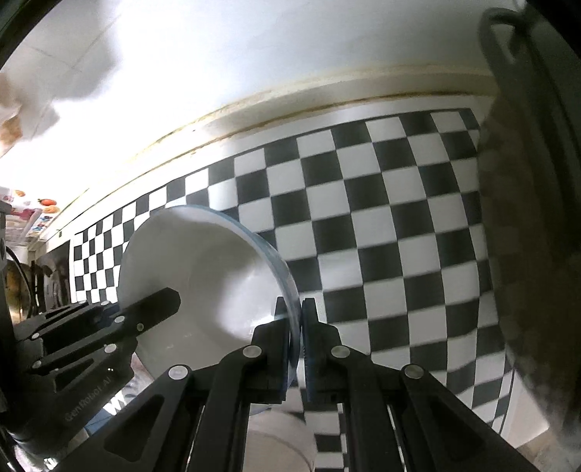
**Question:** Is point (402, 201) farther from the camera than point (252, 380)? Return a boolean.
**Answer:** True

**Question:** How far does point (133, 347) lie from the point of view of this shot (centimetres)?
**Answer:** 10.4 centimeters.

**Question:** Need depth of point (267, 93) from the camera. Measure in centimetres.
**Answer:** 24.9 centimeters.

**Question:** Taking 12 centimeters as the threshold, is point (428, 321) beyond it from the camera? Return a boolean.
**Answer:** True

